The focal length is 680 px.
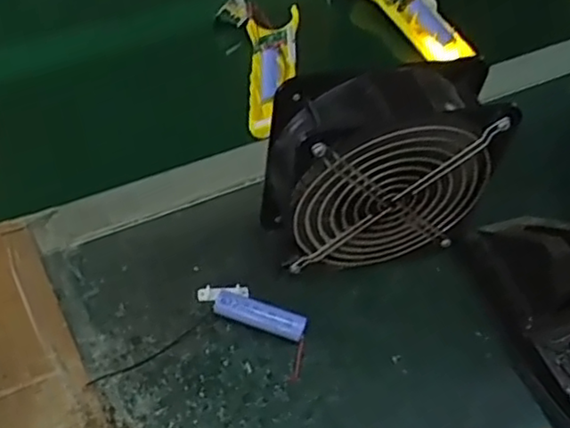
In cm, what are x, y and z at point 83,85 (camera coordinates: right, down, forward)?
(-21.0, -13.3, 70.4)

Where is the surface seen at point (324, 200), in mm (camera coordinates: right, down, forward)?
(25, -8, 437)

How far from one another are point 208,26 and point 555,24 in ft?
1.088

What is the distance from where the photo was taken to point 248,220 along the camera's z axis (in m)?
0.511

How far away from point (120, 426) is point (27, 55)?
44.8 cm

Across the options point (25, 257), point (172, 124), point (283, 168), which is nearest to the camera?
point (283, 168)

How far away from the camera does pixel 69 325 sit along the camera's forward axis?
45.6cm

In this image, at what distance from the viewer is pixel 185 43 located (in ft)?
2.172

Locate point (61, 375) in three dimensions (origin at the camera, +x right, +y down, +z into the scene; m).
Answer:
(-0.147, 0.106, 0.430)

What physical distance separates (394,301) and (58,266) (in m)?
0.247

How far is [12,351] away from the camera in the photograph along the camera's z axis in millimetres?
435

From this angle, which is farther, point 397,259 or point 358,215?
point 397,259

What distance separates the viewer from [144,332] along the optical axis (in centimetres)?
46.6

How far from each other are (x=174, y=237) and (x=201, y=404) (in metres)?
0.137

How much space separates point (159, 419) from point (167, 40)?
0.385 metres

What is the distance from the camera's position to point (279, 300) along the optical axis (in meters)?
0.486

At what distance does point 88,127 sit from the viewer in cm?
71.4

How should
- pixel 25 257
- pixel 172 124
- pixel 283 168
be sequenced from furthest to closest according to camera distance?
pixel 172 124, pixel 25 257, pixel 283 168

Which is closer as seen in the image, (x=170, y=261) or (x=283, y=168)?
(x=283, y=168)

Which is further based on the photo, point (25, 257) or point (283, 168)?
point (25, 257)

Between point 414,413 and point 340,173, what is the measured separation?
0.567ft

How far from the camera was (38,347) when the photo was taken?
1.441ft

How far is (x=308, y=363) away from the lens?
0.463m
